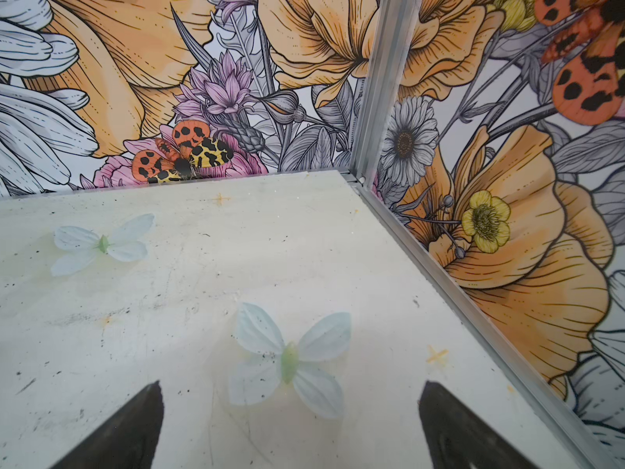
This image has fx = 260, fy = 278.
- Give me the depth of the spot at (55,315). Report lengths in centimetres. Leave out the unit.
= 20.8
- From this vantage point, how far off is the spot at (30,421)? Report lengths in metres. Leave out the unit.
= 0.152
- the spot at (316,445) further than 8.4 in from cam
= no
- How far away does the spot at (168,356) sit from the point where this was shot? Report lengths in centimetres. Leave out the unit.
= 19.6
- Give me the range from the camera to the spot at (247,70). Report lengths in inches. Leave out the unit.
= 14.5
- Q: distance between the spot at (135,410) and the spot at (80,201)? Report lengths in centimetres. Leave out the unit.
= 37.4
